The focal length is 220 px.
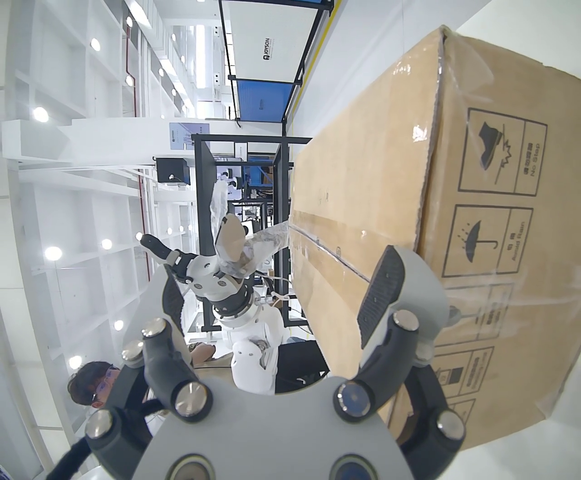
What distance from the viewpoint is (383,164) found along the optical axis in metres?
0.118

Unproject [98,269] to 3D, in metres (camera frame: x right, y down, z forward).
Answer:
(-3.208, 0.525, 3.658)

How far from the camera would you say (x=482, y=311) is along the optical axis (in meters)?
0.106

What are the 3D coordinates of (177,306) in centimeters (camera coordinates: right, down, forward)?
(-4.7, 2.9, 9.4)

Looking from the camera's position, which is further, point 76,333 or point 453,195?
point 76,333

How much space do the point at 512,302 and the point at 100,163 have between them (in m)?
4.225

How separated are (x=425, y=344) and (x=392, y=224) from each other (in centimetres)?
5.8

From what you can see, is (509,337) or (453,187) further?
(509,337)

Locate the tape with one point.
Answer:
[263, 241]

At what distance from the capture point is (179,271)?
0.302m

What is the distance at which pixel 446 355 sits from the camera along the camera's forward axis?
111 millimetres

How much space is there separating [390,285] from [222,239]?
0.642 feet

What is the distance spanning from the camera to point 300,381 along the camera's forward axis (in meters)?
1.052

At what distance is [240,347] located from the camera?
14.78 inches

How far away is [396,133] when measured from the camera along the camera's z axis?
10.7 cm

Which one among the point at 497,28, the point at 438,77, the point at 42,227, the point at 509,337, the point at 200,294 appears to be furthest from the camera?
the point at 42,227

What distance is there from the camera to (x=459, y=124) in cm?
8.2

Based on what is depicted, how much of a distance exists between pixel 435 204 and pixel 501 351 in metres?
0.102
